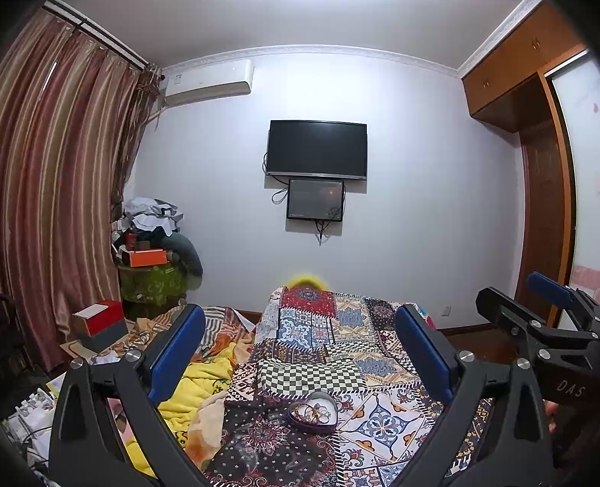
Prompt: Estimate depth: the point at 254,64. A rough figure will do.
Response: 5 ft.

Prompt: Is the yellow blanket at 200,384 further back in the scene than the dark television at 316,148?
Response: No.

Prompt: How far is the point at 355,83 from where the picture was taken? A rough figure will do.
Response: 5 ft.

Prompt: Please estimate how far the patchwork quilt at 318,349 lies from the dark television at 316,148. A rough figure will do.
Response: 4 ft.

Prompt: 2 ft — is the patchwork quilt at 318,349 closer than that to the camera?
Response: No.

Prompt: Please compute the straight-line distance between the point at 355,83 and the yellow blanket at 200,384. A rough figure will do.
Response: 7 ft.

